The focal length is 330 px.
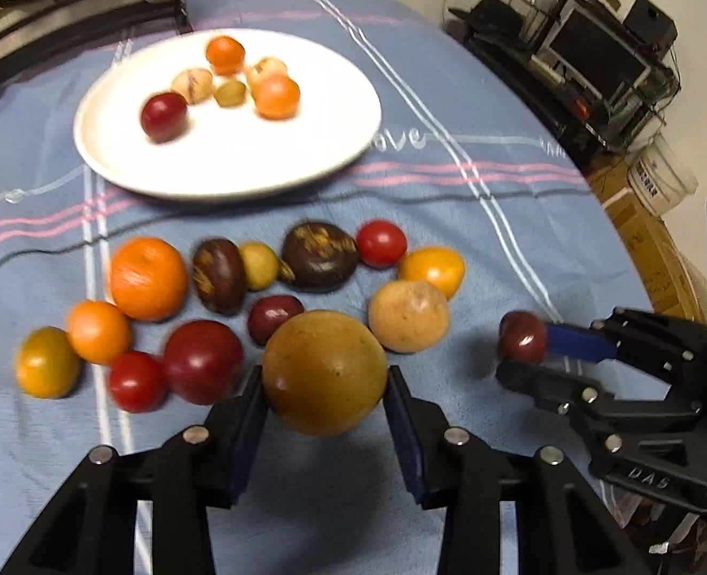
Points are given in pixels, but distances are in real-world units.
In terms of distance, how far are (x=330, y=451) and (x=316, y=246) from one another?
0.111 m

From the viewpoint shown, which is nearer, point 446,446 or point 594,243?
point 446,446

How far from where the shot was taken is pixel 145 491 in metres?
0.057

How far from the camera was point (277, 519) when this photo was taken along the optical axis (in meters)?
0.132

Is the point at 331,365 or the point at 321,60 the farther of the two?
the point at 321,60

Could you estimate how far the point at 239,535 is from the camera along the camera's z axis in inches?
4.84

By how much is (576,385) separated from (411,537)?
0.117 meters

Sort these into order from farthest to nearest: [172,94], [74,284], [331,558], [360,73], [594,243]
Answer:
[594,243], [360,73], [172,94], [74,284], [331,558]

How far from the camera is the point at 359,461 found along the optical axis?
0.511 feet

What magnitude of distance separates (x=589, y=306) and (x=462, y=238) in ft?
0.486

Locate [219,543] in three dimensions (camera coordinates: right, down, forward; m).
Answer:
(-0.064, 0.129, 0.118)

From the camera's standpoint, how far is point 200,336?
13.4 centimetres

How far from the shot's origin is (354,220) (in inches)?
8.64

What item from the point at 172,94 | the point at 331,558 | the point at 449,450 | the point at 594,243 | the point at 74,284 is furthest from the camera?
the point at 594,243

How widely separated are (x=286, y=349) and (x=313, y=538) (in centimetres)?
11.2

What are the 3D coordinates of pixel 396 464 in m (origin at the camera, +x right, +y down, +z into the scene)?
(0.025, 0.095, 0.159)

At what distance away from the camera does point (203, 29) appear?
302mm

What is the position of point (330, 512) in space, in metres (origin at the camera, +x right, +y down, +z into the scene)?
(-0.009, 0.115, 0.140)

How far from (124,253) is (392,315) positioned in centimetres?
14.1

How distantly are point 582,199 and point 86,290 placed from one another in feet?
1.615

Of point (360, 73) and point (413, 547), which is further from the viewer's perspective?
point (360, 73)

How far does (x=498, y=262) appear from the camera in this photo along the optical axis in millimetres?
241

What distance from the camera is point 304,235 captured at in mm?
183
